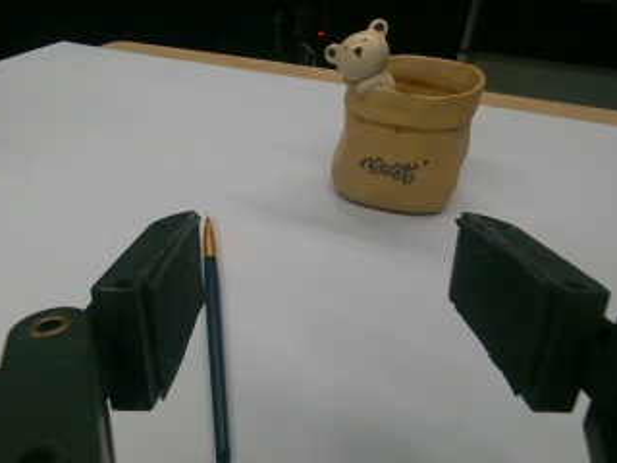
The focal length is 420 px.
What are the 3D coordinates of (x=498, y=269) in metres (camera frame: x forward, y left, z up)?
(0.083, -0.037, -0.007)

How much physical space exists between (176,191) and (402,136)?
15.9 cm

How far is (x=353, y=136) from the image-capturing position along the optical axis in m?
0.248

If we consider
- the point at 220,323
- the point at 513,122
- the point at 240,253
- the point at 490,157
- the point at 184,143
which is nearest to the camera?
the point at 220,323

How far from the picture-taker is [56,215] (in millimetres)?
274

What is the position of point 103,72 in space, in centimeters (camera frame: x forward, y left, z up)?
(49.4, 24.8, 19.2)

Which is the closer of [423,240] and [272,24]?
[423,240]

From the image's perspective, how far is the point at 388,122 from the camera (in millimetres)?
230

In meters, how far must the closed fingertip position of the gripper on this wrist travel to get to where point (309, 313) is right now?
0.101

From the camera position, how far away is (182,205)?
0.281 metres

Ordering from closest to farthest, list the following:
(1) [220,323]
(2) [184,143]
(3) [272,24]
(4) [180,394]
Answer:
(4) [180,394]
(1) [220,323]
(2) [184,143]
(3) [272,24]

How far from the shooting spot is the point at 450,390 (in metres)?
0.174

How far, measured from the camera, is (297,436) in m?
0.160

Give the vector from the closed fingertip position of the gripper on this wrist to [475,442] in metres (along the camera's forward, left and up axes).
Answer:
(0.045, -0.057, -0.072)

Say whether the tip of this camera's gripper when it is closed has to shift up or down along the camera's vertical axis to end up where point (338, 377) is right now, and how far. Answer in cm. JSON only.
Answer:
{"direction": "down", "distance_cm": 5.6}

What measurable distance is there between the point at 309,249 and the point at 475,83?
13.6 centimetres

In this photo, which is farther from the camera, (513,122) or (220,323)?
(513,122)

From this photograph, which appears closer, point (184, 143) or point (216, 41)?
point (184, 143)

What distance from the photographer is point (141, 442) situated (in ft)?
0.519

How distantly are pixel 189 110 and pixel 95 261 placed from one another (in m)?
0.216

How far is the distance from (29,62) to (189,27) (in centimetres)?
89.3

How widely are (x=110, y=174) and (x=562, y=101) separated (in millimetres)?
1673

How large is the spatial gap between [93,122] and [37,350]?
383 mm

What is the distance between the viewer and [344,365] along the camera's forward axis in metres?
0.184

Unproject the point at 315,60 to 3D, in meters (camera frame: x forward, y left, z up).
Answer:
(2.008, -0.030, 0.818)

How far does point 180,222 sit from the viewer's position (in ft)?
0.314

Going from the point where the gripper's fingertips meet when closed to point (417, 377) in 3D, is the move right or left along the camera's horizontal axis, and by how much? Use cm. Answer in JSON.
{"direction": "right", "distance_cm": 4.1}
